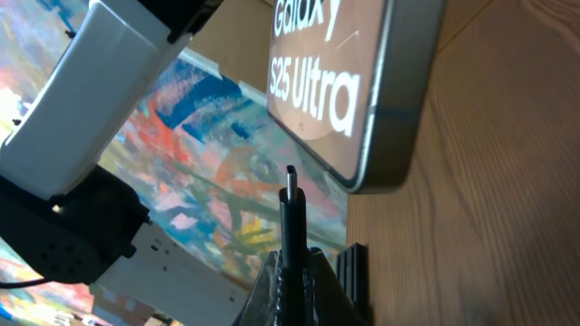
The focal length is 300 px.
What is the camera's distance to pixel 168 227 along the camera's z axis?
1394 mm

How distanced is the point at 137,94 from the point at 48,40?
0.787m

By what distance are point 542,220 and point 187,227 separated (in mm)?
1299

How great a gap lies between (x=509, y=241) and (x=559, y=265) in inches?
2.01

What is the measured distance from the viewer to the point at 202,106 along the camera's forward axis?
876mm

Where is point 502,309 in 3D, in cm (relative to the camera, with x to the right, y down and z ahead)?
(21.0, 14.5, 29.9)

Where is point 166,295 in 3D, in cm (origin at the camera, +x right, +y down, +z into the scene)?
(-12.4, 13.3, 30.2)

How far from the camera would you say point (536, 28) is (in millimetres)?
428

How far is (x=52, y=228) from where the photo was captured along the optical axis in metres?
0.244

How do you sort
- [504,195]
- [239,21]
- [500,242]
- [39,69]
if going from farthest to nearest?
[39,69], [239,21], [504,195], [500,242]

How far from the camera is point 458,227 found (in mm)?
391

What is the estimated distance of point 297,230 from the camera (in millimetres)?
85

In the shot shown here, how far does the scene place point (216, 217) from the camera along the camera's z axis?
1262mm

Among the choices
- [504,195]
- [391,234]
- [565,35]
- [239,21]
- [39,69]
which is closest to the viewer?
[504,195]

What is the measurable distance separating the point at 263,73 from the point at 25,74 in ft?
2.294

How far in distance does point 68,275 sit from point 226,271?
1413 mm

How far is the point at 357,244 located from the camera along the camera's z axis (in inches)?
21.70

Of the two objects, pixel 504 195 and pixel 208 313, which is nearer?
pixel 208 313

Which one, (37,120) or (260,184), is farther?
(260,184)

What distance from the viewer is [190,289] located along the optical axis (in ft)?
1.033

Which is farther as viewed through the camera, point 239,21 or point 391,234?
point 239,21

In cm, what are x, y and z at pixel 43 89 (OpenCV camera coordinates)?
(-17.9, -5.4, 21.6)

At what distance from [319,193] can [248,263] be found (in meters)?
0.659
